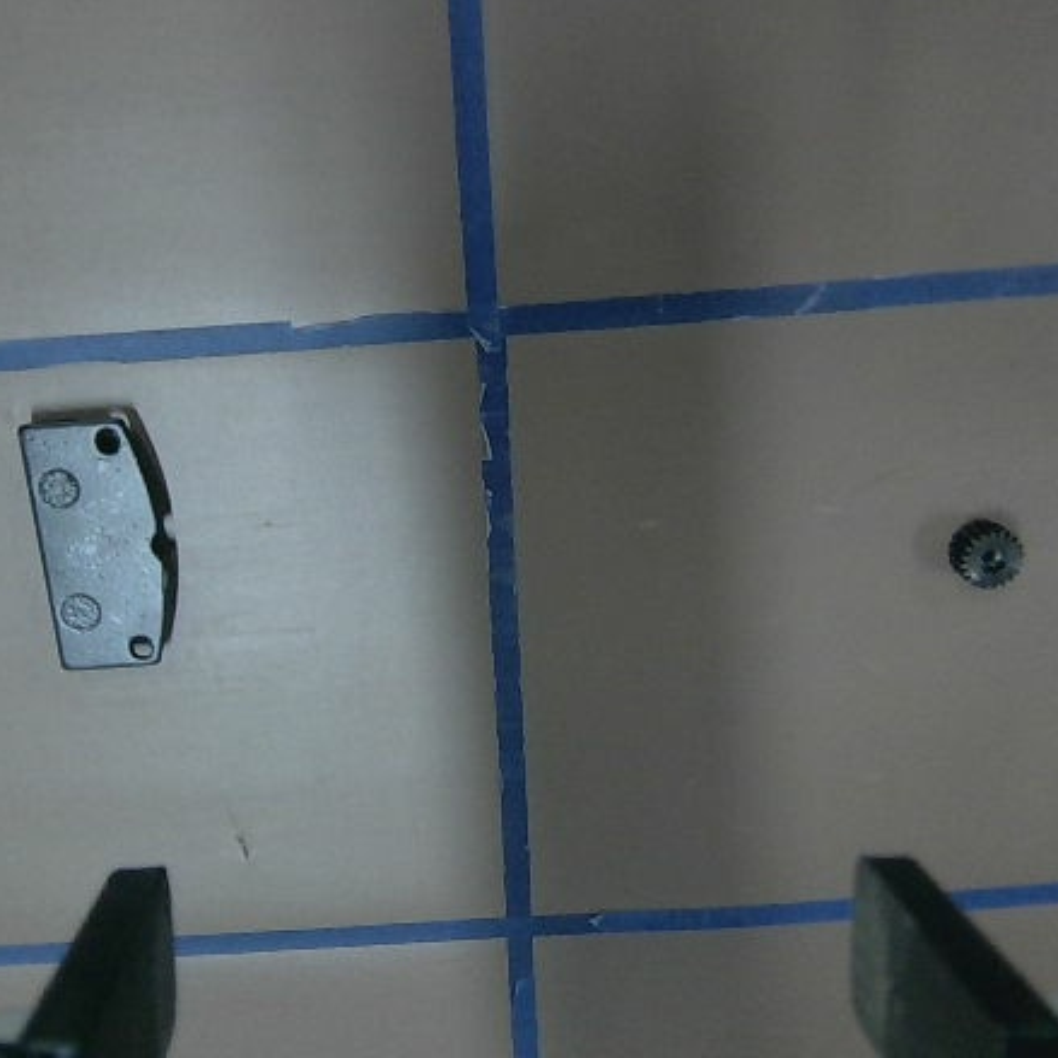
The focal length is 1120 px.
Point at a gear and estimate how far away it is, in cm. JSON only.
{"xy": [982, 550], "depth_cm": 37.5}
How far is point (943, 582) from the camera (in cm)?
38.7
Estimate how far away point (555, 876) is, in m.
0.427
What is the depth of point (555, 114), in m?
0.336
